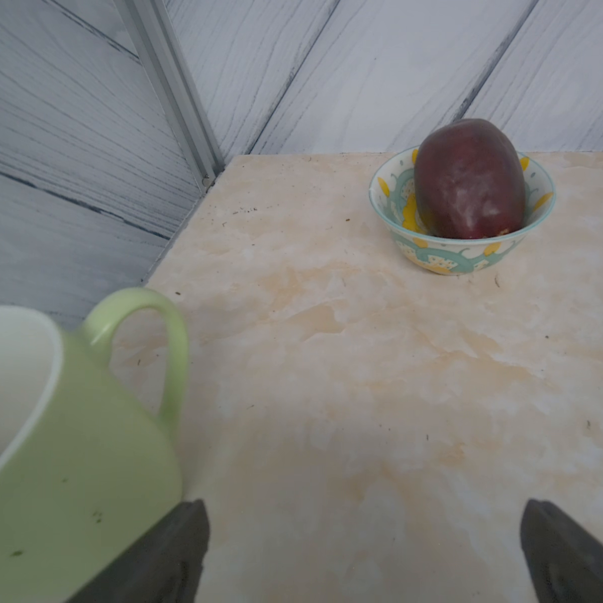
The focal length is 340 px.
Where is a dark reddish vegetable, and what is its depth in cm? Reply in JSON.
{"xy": [471, 193], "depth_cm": 19.9}
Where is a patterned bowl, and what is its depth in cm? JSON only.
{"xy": [447, 256], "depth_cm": 21.1}
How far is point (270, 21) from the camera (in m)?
0.318
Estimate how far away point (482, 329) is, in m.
0.214
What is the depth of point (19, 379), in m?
0.130
